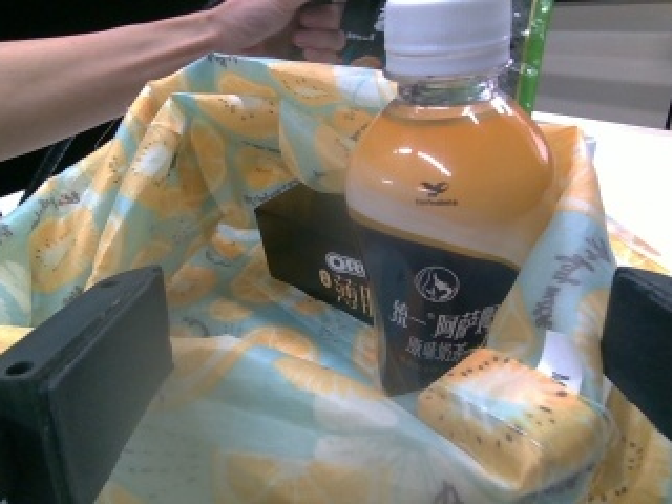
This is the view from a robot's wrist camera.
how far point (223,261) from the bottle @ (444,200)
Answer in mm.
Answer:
214 mm.
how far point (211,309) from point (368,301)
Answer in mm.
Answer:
103 mm.
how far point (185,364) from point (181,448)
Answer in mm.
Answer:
17 mm.
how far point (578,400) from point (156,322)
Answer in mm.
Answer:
83 mm.
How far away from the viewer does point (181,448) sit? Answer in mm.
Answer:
87 mm.
